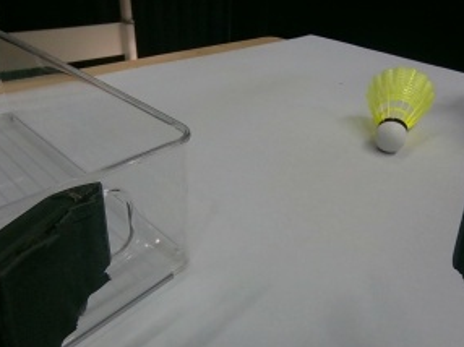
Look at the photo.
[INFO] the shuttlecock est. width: 0.06 metres
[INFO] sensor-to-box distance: 0.30 metres
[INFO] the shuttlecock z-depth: 0.32 metres
